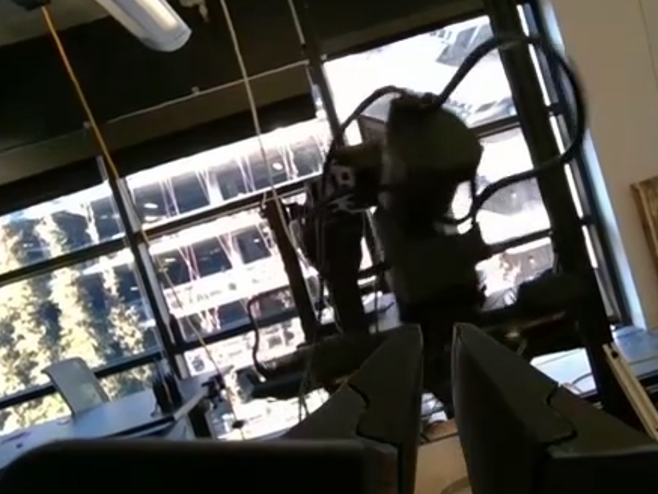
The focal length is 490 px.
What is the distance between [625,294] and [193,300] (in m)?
3.115

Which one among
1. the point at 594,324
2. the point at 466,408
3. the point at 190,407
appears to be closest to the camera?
the point at 466,408

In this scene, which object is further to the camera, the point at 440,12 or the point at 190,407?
the point at 440,12

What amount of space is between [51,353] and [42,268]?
0.602m

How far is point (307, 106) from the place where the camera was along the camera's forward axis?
3.432 metres

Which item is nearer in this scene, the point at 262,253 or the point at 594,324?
the point at 594,324

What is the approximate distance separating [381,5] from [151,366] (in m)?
2.982

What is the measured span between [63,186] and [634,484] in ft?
13.066

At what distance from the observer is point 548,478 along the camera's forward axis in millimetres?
52

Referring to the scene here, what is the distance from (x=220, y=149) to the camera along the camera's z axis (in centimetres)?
349.7

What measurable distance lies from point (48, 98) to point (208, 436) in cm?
239.5

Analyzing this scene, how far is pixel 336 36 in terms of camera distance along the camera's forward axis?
3357 mm

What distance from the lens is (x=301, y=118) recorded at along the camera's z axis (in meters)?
3.445

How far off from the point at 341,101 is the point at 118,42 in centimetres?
147.6

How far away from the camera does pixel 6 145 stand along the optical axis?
3385 mm

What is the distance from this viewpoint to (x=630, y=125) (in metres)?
3.182

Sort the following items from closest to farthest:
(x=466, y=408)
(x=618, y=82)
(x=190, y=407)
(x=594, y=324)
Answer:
(x=466, y=408), (x=594, y=324), (x=190, y=407), (x=618, y=82)

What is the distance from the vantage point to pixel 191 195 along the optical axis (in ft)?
11.604

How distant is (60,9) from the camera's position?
3164 millimetres

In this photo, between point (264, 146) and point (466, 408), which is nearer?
point (466, 408)

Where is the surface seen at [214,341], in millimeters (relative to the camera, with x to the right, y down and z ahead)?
(-797, 669, 3553)

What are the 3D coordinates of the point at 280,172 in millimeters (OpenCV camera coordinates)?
(-324, -519, 3488)

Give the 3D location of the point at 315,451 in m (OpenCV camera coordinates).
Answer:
(-0.001, 0.015, 0.035)
